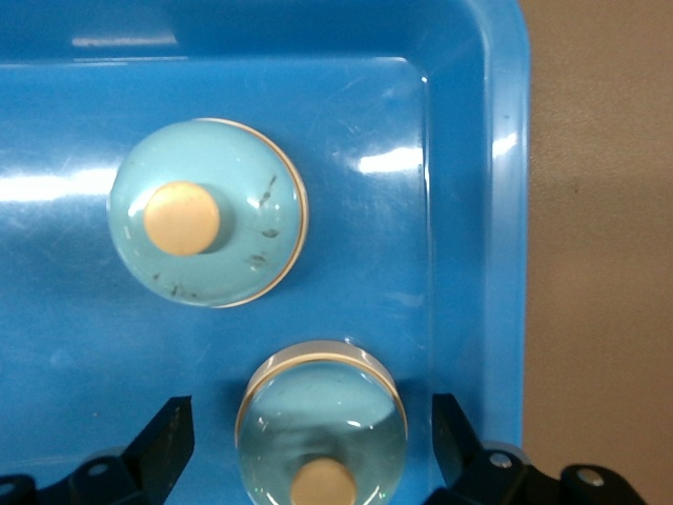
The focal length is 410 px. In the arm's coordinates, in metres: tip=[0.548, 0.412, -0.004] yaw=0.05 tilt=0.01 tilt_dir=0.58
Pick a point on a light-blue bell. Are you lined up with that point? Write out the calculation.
Light-blue bell: pixel (207, 214)
Going straight down, the gripper lands at: (312, 402)
Error right in the picture ≈ -0.024 m
Error up in the picture ≈ 0.076 m
Picture right, in the arm's axes = (cos(yaw), sin(yaw)) = (cos(0.05), sin(0.05)) = (0.999, 0.050)
Picture up, in the arm's axes = (-sin(yaw), cos(yaw)) = (-0.050, 0.999)
Move = error right × picture right + error up × picture up = -0.024 × (0.999, 0.050) + 0.076 × (-0.050, 0.999) = (-0.028, 0.075) m
Goal = tip + move = (0.548, 0.412) + (-0.028, 0.075) = (0.520, 0.487) m
Distance to move = √((-0.028)² + 0.075²) = 0.080 m
Lined up (within 0.02 m)? 0.080 ≥ 0.02, so no
